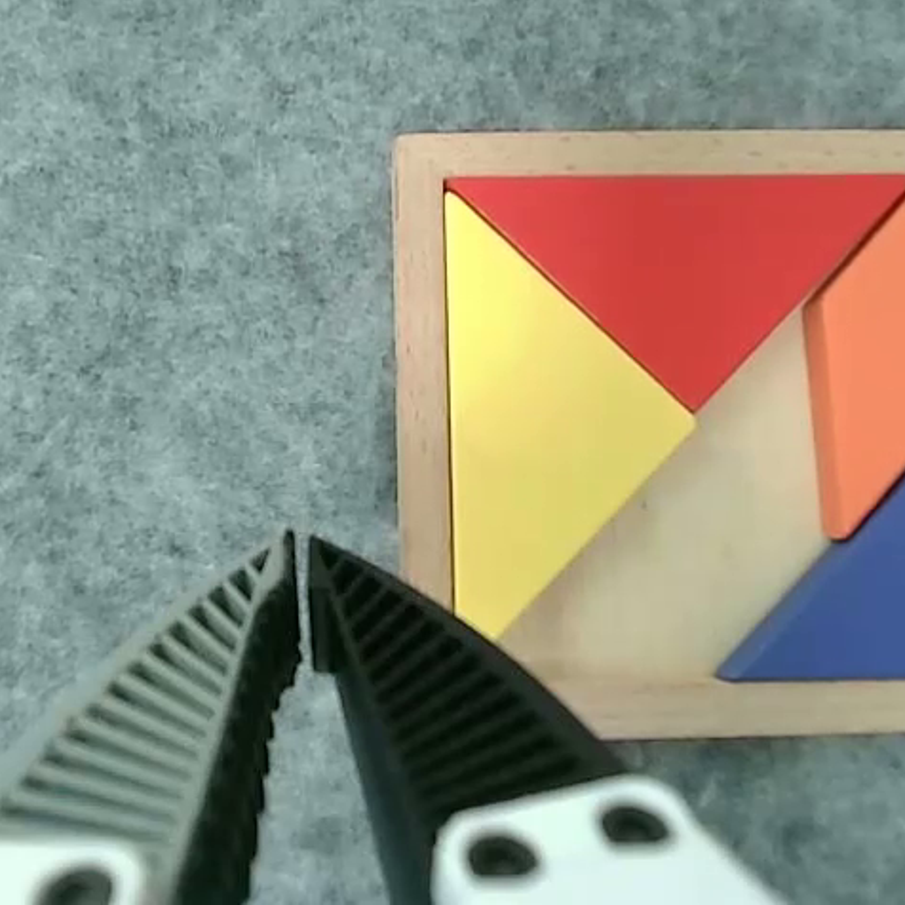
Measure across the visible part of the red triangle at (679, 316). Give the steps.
Real size ≈ 4.5 cm
Edge pixels: (679, 177), (679, 400)
Apparent size = 400 − 177 = 223 px
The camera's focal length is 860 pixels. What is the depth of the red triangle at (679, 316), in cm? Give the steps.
Depth = focal length × real size ÷ apparent size = 860 × 4.5 ÷ 223 = 17.4 cm
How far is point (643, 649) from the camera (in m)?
0.171
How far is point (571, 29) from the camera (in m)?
0.188
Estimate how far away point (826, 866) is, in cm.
17.2
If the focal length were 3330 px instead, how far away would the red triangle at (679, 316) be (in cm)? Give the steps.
Depth = focal length × real size ÷ apparent size = 3330 × 4.5 ÷ 223 = 67.2 cm
